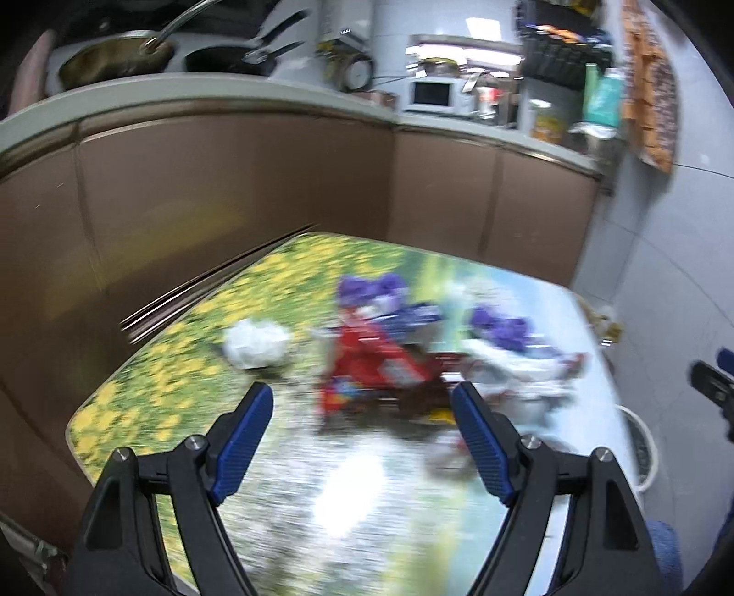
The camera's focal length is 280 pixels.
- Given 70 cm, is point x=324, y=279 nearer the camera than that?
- Yes.
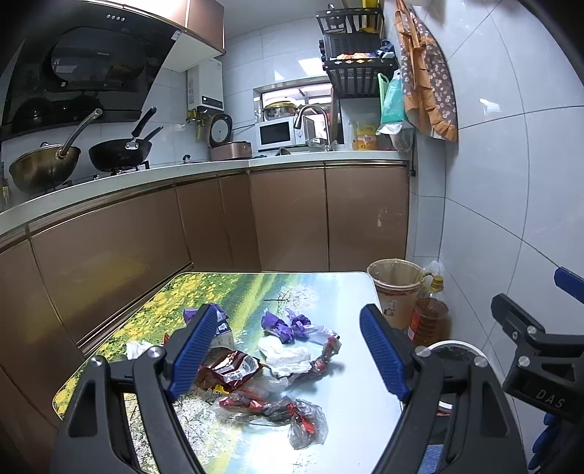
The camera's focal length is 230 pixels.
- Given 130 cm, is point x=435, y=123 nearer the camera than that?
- Yes.
